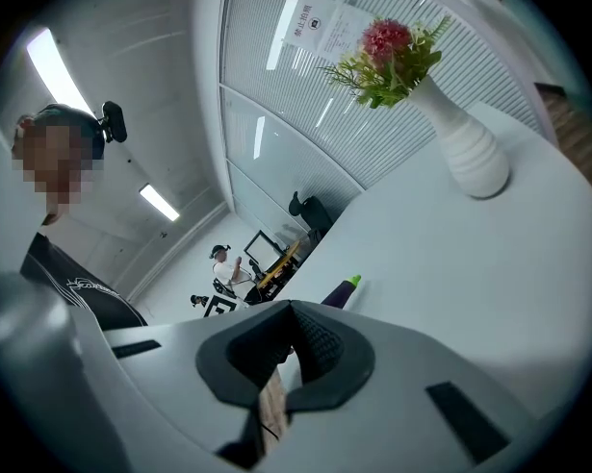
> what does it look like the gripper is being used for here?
reaching for a purple object with a green tip
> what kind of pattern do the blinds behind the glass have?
thin parallel stripes
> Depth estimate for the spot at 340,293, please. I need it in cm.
26
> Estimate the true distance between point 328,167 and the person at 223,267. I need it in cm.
182
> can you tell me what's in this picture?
a fisheye view from a gripper over a white table with a purple and green object and a white vase of flowers, with people wearing head-mounted gear in an office-like room.
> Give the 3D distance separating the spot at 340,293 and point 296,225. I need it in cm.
193
